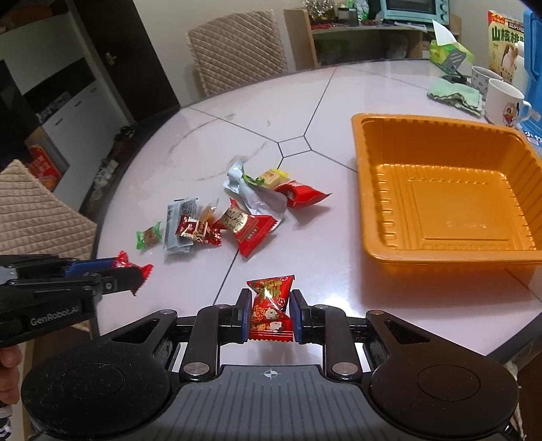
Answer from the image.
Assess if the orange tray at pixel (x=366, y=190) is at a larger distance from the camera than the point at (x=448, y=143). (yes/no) no
